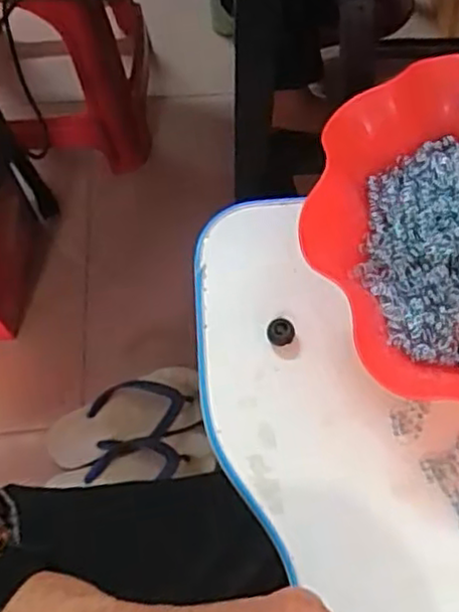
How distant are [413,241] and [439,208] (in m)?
0.03

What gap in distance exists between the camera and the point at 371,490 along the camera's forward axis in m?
0.37

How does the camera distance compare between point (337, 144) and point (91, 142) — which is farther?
point (91, 142)

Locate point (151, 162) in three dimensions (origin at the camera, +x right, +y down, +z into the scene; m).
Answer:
(-0.142, -0.268, 1.252)

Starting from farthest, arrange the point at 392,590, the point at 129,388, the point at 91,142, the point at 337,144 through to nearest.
the point at 91,142, the point at 129,388, the point at 337,144, the point at 392,590

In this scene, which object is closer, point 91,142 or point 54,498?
point 54,498

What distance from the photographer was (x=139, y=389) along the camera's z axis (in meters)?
1.02

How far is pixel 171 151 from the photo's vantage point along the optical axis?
49.31 inches

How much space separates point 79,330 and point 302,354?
788mm

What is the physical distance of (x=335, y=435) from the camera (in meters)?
0.38

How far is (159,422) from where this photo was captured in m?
1.00

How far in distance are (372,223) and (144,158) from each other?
92.4cm

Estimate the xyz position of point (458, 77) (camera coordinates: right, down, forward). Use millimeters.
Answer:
(142, -143, 405)

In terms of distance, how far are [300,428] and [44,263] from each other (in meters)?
0.89

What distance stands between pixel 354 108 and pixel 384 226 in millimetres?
73

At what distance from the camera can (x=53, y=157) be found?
1.17 m

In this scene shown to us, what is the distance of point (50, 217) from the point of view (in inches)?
47.70

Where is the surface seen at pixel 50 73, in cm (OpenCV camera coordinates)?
(-35.9, -47.3, 136.9)

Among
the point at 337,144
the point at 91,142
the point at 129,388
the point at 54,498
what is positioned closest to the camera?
the point at 337,144

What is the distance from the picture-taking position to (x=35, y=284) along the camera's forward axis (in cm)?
115.8

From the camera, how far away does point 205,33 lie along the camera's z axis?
130.8 cm

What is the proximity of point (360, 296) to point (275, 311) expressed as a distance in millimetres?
63

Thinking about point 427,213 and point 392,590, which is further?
point 427,213
